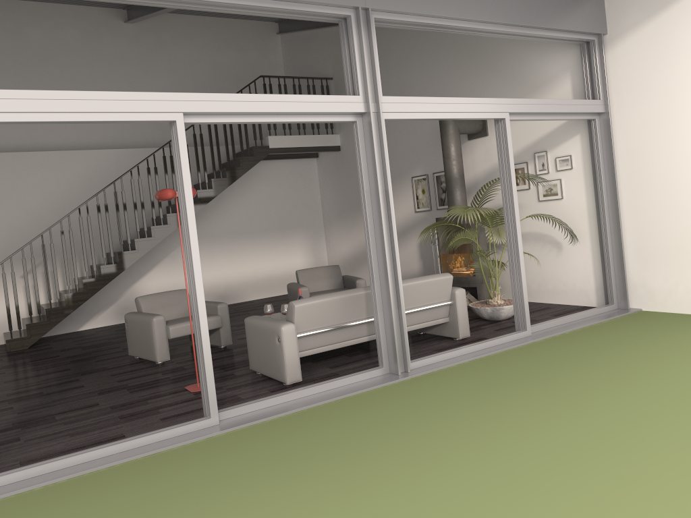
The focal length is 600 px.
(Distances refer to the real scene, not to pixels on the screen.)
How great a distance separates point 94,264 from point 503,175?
6.41 metres

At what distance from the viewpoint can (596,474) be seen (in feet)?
9.49

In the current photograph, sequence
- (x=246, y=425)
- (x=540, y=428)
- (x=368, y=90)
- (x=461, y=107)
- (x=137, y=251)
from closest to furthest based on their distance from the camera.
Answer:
1. (x=540, y=428)
2. (x=246, y=425)
3. (x=368, y=90)
4. (x=461, y=107)
5. (x=137, y=251)

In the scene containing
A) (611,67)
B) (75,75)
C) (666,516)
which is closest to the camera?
(666,516)

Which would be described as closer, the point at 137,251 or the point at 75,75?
the point at 137,251

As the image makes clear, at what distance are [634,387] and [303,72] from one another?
9.91m

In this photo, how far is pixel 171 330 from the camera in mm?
6547

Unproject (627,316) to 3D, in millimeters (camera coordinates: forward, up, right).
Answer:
(6370, -861, 3001)

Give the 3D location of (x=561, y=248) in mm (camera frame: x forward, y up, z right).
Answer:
(7428, -158, 2678)

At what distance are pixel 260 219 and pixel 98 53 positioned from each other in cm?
431

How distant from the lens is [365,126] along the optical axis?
4996 mm

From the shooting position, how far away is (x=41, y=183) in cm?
972

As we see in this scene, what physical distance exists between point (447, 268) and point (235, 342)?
3167mm

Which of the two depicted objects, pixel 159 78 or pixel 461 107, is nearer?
pixel 461 107

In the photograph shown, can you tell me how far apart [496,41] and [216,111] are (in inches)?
197

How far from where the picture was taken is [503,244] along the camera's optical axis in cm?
824

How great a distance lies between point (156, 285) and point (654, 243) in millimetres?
7928

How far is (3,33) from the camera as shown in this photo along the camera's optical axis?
10.4m

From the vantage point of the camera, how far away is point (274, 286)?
1181 cm

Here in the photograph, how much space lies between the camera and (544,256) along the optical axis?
766 cm

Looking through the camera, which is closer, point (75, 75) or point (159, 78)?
point (75, 75)

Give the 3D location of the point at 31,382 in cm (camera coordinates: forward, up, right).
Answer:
(635, -156, -333)

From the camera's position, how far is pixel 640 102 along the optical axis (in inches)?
250
